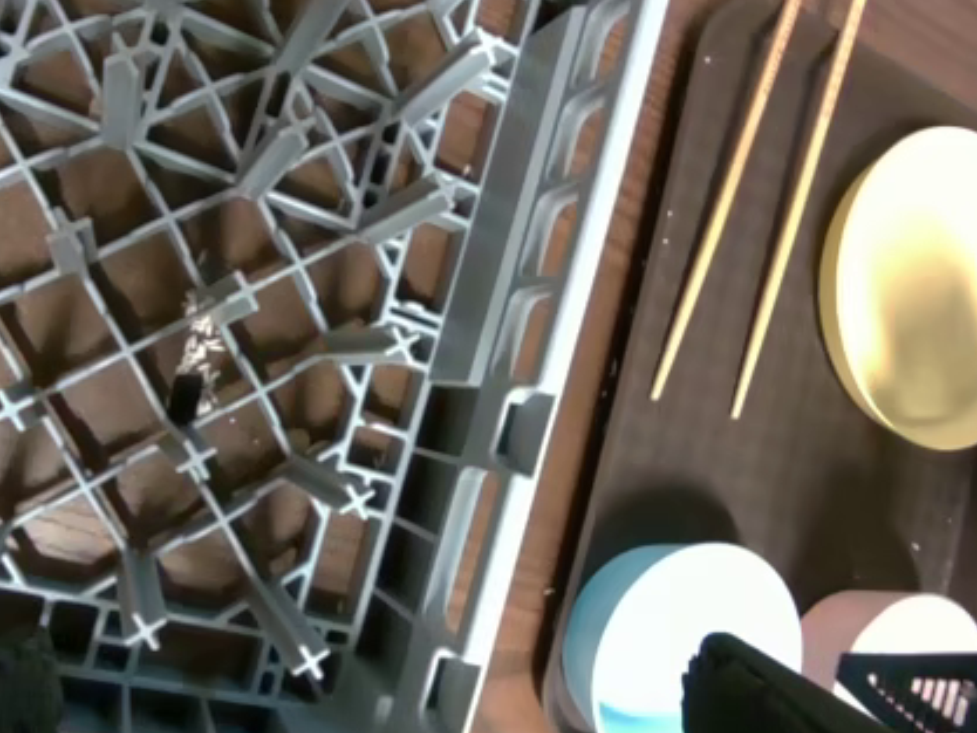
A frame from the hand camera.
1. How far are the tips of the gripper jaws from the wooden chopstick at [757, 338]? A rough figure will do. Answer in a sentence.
From the end effector fingertips to the wooden chopstick at [757, 338] it is 38 cm.
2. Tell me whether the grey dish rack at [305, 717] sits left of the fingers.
yes
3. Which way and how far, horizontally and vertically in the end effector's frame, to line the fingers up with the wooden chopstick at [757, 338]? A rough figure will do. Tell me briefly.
You'd move 21 cm right and 8 cm down.
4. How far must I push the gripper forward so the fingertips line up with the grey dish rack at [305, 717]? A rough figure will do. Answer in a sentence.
Along the tool axis, the grey dish rack at [305, 717] sits beyond the tool tip by 15 cm.
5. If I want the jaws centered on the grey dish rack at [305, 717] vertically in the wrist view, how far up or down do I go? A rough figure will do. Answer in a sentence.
Seen from the wrist camera, the grey dish rack at [305, 717] sits off the gripper axis vertically, at 18 cm down.
